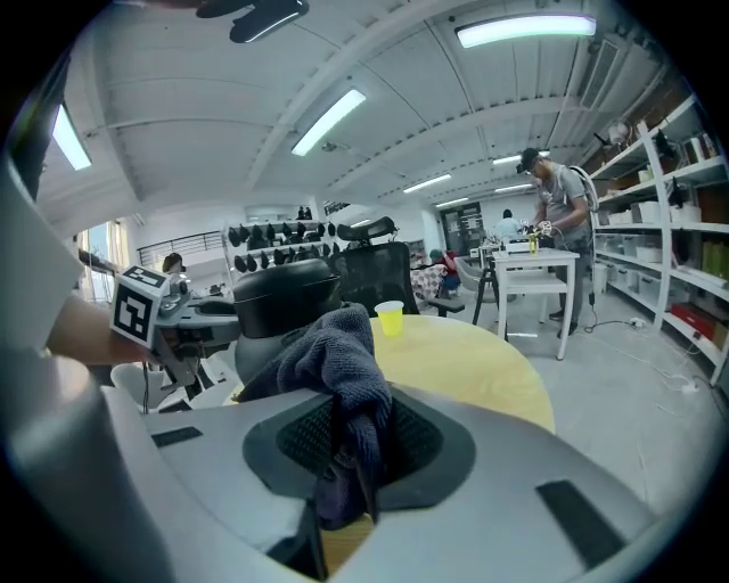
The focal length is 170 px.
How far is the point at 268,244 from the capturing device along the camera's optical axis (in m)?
2.475

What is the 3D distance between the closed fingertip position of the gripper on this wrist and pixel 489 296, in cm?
152.9

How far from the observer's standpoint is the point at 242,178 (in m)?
2.270

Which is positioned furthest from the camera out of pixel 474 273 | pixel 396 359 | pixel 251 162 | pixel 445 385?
pixel 251 162

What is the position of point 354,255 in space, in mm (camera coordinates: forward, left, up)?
(1081, 71, 254)

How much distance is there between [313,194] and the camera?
347.4 cm

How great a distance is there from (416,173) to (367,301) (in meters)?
4.271

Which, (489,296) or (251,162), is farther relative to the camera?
(251,162)

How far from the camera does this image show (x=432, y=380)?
0.255 m

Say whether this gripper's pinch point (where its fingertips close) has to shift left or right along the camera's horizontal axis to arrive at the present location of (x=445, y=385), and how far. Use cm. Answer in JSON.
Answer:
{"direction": "right", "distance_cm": 13.3}

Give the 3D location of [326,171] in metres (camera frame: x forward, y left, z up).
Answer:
(2.965, 0.794, 2.491)

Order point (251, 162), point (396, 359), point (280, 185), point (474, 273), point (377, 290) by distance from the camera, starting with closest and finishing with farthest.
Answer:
point (396, 359) → point (377, 290) → point (474, 273) → point (251, 162) → point (280, 185)

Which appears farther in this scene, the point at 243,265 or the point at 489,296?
the point at 243,265

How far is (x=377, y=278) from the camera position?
1.080 meters

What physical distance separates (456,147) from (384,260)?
352.8 cm

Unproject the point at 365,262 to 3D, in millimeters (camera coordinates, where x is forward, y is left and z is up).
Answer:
(1082, 6, 210)

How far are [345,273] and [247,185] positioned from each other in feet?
9.956

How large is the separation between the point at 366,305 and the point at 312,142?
2111 millimetres

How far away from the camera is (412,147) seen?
2.387 meters

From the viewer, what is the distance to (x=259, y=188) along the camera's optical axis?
103.13 inches

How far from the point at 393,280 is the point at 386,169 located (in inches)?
138.36

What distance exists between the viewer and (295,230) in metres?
2.759

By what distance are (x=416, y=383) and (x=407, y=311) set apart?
84.5 cm

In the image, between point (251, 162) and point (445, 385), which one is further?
point (251, 162)

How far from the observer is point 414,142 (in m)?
2.323

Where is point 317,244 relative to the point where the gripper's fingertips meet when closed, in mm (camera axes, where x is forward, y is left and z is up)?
(2944, 897, 1002)

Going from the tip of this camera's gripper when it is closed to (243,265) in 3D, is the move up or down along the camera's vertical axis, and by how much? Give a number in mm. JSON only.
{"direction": "up", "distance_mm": 469}
